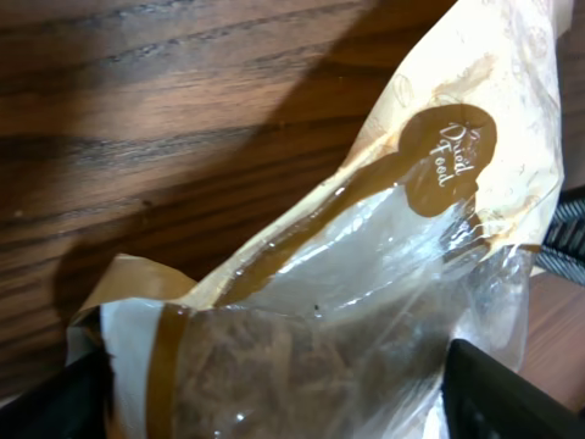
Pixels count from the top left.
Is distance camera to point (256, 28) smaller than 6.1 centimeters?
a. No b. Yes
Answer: a.
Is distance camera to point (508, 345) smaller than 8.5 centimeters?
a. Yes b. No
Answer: b.
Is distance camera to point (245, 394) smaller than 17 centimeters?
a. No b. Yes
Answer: b.
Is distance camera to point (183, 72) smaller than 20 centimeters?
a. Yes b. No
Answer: a.
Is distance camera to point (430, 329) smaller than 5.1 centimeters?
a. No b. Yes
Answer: a.
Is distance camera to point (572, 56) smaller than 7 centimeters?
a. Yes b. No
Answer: b.
